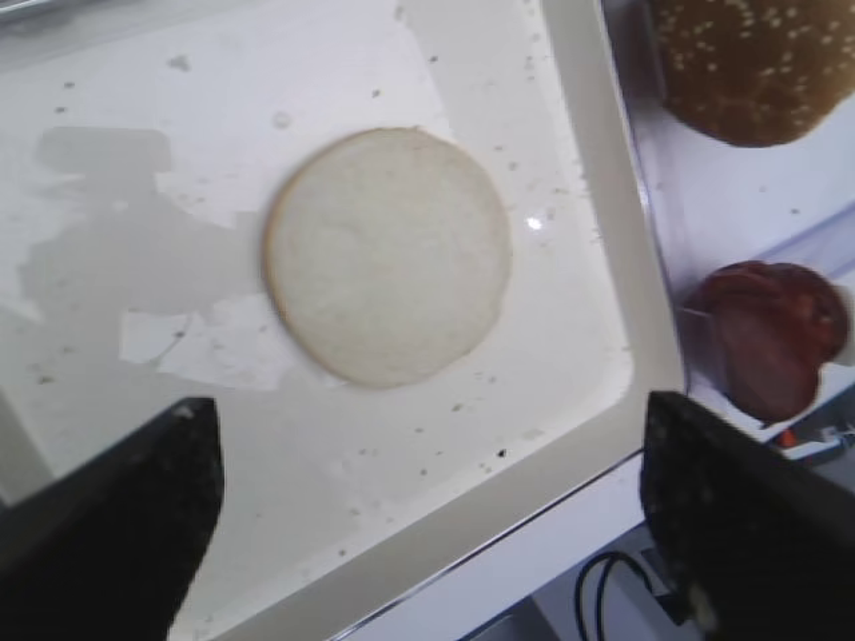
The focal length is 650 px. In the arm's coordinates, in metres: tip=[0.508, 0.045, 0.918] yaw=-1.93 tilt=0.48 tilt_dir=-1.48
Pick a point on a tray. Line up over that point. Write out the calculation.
Tray: pixel (158, 119)
Going straight down, the gripper lands at: (274, 313)
Error right in the image ~ -0.034 m
Error up in the image ~ 0.066 m
Image right, in the arm's axes = (cos(yaw), sin(yaw)) = (cos(-1.93), sin(-1.93)) = (-0.352, -0.936)
Image up, in the arm's axes = (-sin(yaw), cos(yaw)) = (0.936, -0.352)
Move = error right * image right + error up * image up = -0.034 * (-0.352, -0.936) + 0.066 * (0.936, -0.352) = (0.074, 0.009) m
Goal = tip + move = (0.508, 0.045) + (0.074, 0.009) = (0.582, 0.054) m
Length of the move = sqrt(0.074**2 + 0.009**2) = 0.075 m
Lined up to begin with (within 0.02 m)? 0.075 >= 0.02, so no
